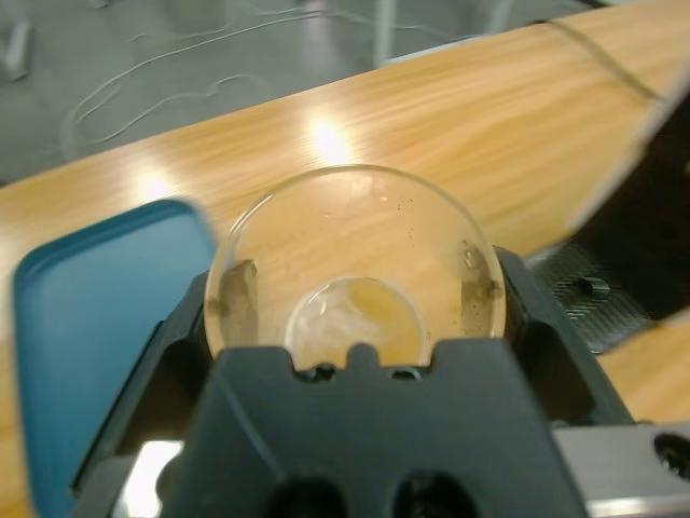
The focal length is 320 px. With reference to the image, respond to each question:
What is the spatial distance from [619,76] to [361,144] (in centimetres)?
37.2

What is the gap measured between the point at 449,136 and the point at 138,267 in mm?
340

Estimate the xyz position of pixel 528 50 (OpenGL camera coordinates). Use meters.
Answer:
(0.248, 0.322, -0.443)

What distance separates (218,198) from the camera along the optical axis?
0.318 m

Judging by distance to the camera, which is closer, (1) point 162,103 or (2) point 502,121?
(2) point 502,121

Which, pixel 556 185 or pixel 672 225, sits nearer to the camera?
pixel 672 225

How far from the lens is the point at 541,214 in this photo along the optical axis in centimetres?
30.5

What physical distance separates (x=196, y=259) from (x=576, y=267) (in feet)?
1.022

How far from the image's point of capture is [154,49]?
1.861 meters

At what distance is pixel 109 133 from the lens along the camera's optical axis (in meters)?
1.505

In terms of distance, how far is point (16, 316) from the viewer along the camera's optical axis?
0.252 m

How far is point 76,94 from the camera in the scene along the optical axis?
1.667 meters

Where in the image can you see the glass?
[350,271]

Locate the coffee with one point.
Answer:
[361,317]

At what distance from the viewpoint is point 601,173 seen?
0.330 m

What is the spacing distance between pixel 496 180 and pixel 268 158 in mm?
239

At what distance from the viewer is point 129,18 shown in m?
2.069

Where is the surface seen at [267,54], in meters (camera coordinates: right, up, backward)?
(-0.477, 1.274, -1.805)

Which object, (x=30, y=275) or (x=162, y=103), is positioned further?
(x=162, y=103)
